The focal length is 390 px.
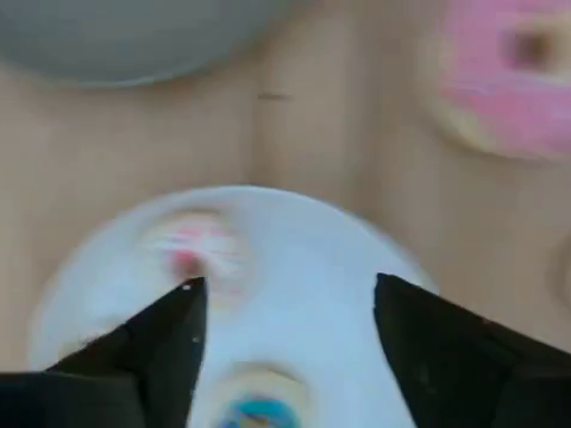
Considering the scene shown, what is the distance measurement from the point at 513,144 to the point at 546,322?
102 millimetres

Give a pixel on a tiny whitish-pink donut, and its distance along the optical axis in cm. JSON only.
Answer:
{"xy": [192, 250], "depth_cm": 17.2}

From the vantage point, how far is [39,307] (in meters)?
0.190

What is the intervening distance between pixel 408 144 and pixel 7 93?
0.193m

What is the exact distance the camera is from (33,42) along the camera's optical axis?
0.159 metres

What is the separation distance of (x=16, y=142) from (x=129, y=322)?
0.155 metres

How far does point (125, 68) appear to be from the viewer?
166 millimetres

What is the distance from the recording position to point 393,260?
0.178 m

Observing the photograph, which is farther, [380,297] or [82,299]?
[82,299]

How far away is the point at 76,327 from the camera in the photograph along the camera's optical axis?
0.576 feet

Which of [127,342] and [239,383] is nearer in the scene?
[127,342]

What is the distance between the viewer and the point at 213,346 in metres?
0.190

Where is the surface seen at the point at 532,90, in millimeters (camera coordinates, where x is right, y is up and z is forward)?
(97, 49, 160)

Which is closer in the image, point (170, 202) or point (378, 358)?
point (170, 202)

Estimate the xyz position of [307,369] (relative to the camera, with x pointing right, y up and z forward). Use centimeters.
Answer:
(1.0, -7.7, 19.1)

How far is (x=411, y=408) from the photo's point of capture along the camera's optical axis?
0.290 ft

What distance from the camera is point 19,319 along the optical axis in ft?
0.625

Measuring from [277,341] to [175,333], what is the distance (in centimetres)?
12.5
